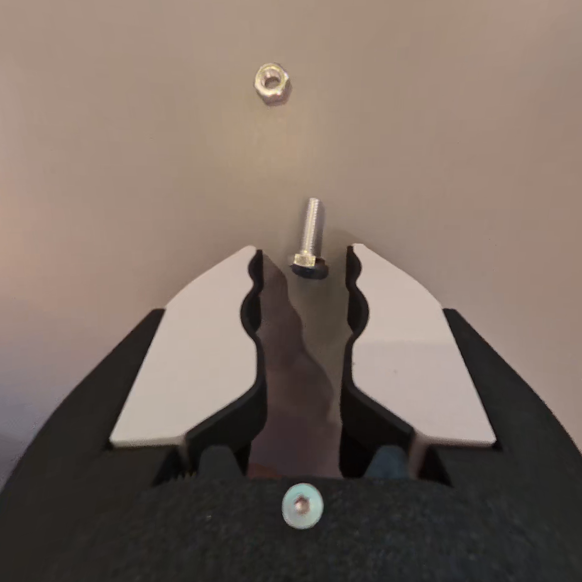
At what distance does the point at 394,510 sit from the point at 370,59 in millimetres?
158

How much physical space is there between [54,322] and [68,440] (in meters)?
0.120

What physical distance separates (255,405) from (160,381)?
0.021m

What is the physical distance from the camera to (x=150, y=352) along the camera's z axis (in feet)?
0.269

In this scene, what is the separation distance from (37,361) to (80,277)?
45 millimetres

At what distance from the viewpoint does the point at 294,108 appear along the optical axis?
0.142 m

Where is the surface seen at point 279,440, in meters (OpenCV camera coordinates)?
(-0.005, 0.066, 0.154)

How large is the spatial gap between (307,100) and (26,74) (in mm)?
131

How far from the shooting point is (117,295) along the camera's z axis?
6.22 inches

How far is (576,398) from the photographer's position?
5.37 inches

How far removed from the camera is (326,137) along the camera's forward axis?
14.1 cm

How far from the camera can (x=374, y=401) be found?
0.226 feet

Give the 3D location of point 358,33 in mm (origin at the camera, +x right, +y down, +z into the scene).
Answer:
(29, -111, 136)

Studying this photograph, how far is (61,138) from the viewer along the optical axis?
156 mm

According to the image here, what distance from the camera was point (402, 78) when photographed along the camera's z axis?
135 mm

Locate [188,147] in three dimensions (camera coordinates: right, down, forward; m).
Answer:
(-0.045, -0.065, 0.149)

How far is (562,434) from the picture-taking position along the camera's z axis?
0.202ft

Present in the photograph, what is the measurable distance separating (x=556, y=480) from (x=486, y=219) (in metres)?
0.109
